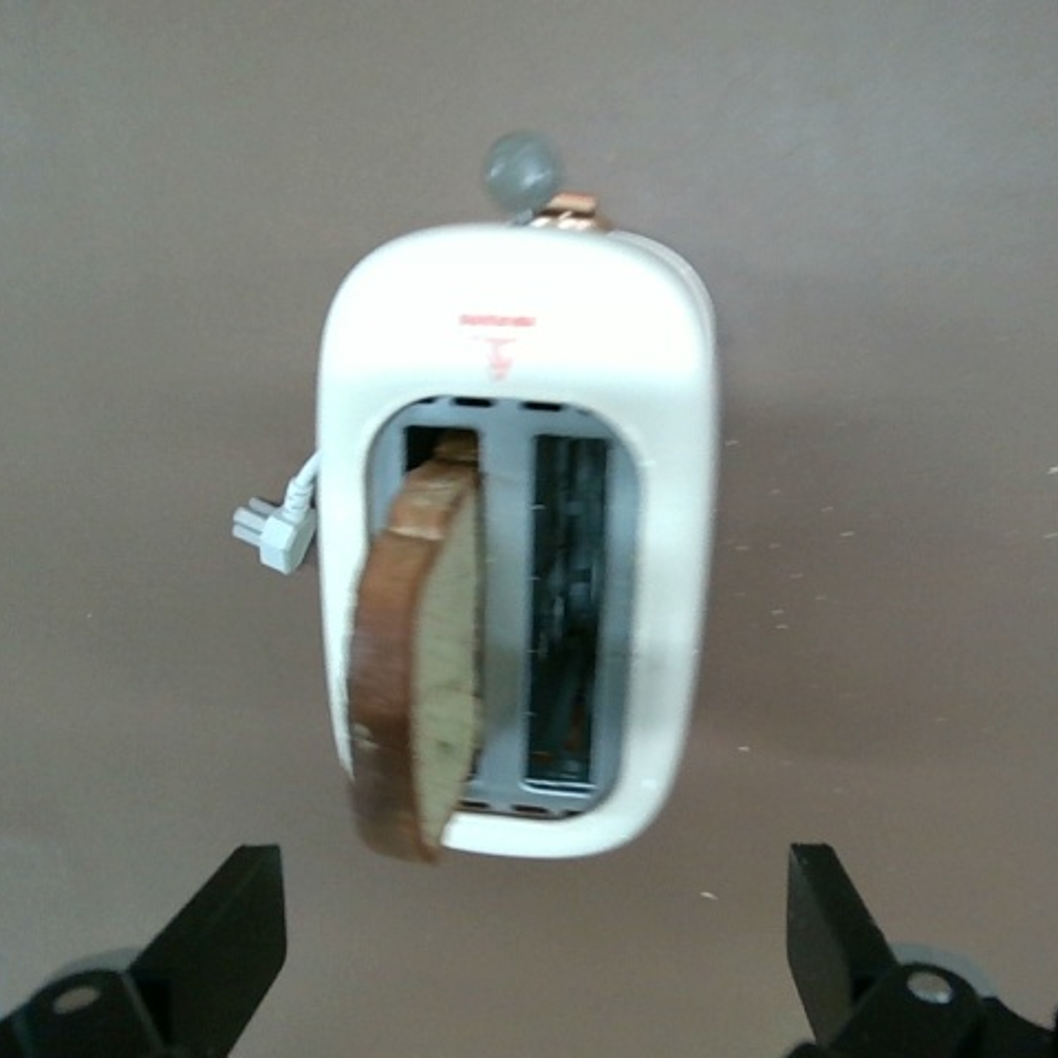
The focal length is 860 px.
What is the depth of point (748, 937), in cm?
51.1
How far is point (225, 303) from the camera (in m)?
0.424
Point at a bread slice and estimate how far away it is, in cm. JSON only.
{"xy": [413, 682], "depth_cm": 21.6}
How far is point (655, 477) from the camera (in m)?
0.263
